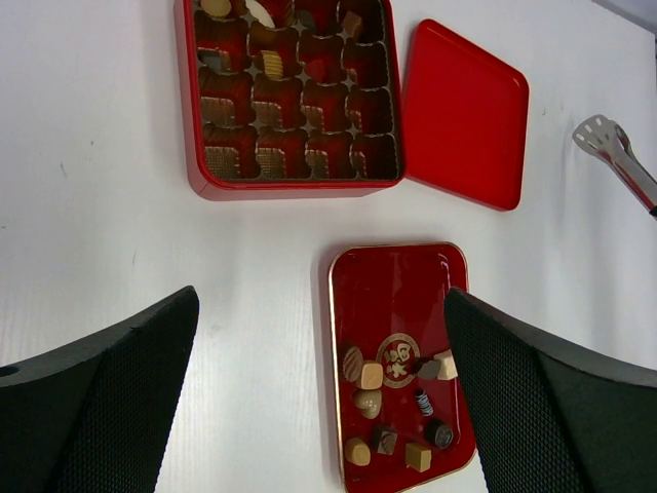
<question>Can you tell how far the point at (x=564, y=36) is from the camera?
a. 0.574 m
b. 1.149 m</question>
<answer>a</answer>
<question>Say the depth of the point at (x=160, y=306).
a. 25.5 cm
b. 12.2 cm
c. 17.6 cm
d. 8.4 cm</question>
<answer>b</answer>
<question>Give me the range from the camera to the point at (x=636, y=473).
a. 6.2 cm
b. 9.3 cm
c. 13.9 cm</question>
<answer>a</answer>
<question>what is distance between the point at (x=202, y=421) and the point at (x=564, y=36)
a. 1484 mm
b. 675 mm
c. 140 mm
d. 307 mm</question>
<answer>b</answer>
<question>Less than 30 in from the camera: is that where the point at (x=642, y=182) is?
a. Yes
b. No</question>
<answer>a</answer>
